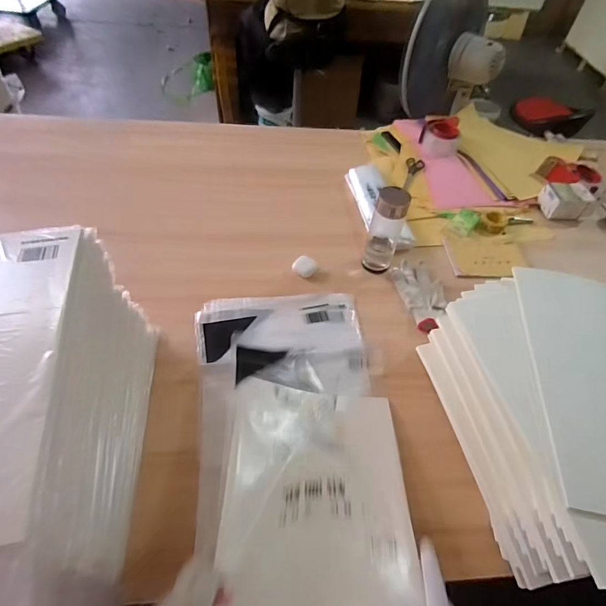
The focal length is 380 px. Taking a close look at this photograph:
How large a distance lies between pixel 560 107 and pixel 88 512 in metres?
2.319

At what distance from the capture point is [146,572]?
498mm

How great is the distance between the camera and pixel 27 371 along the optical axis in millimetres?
389

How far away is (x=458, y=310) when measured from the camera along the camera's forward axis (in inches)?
23.21

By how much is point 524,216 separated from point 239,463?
37.55 inches

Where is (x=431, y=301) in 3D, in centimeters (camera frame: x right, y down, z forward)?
(27.3, -0.1, 79.3)

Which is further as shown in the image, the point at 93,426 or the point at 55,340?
the point at 93,426

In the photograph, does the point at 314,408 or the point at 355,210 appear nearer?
the point at 314,408

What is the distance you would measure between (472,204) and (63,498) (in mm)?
1056

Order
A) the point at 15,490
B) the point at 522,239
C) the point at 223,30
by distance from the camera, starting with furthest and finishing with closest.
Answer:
the point at 223,30, the point at 522,239, the point at 15,490

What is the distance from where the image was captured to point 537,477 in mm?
439

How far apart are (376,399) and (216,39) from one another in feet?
7.903

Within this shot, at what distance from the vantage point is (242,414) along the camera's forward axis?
0.576 m

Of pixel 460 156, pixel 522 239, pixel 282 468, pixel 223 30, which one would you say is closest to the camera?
pixel 282 468

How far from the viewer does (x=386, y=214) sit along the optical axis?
29.43 inches

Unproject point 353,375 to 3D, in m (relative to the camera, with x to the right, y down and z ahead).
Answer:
(0.094, 0.133, 0.688)

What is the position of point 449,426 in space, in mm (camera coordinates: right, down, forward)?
(243, 206, 620)

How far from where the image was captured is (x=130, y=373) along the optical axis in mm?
600

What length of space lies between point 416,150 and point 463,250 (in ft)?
1.217

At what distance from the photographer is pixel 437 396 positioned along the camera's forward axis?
0.646 metres

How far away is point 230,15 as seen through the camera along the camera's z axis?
2147 millimetres

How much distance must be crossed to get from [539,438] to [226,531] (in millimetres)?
394

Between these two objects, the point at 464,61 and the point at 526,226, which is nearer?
the point at 526,226
